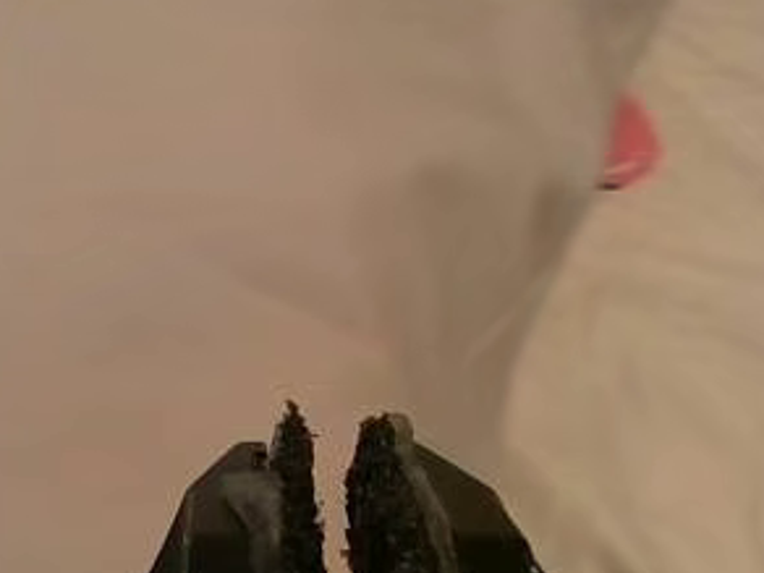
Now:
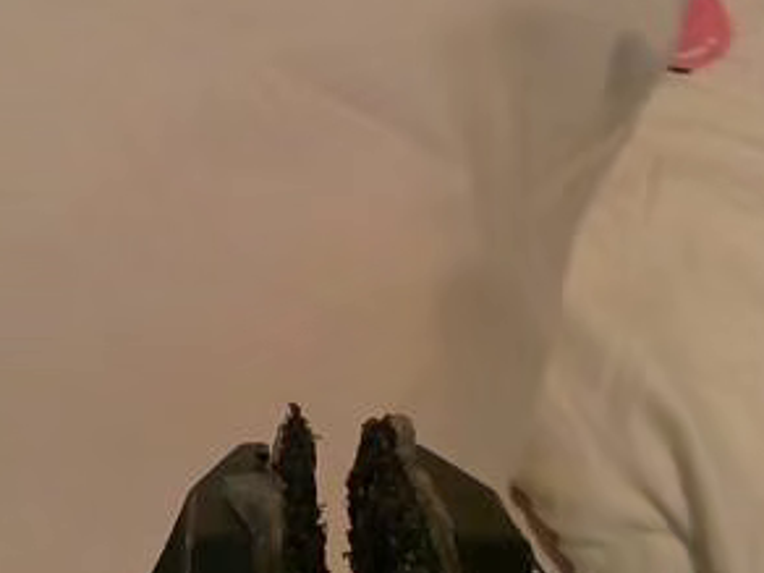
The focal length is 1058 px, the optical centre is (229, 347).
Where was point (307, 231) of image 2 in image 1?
[213, 433]
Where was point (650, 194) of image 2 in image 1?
[585, 322]
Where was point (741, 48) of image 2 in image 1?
[670, 161]
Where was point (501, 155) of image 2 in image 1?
[421, 324]
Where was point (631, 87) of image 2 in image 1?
[558, 225]
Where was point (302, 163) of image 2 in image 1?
[205, 356]
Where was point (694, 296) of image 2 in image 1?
[637, 431]
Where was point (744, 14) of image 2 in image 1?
[669, 125]
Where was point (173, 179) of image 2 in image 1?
[64, 385]
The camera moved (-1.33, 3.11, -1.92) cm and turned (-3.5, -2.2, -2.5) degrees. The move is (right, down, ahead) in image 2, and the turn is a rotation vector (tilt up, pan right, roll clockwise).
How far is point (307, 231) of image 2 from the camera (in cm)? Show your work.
Same point in image 1: (213, 433)
Lens distortion: small
With the camera's turn undone = (213, 433) rotated by (3.5, 2.2, 2.5) degrees = (251, 368)
Shift in y = 368 - 231 = 137 px
Pixels from centre = 368 - 347 = 21 px
Depth = (focal length · move down - pixels from centre · move ahead) / shift = (1058 · 3.11 - 21 · (-1.92)) / 137 = (3290.38 - (-40.32)) / 137 = 3330.7 / 137 = 24.3 cm
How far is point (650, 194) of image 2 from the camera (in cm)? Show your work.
Same point in image 1: (585, 322)
Lens distortion: small
With the camera's turn undone = (585, 322) rotated by (3.5, 2.2, 2.5) degrees = (634, 273)
Shift in y = 273 - 194 = 79 px
Pixels from centre = 273 - 347 = -74 px
Depth = (focal length · move down - pixels from centre · move ahead) / shift = (1058 · 3.11 - (-74) · (-1.92)) / 79 = (3290.38 - 142.08) / 79 = 3148.3 / 79 = 39.9 cm
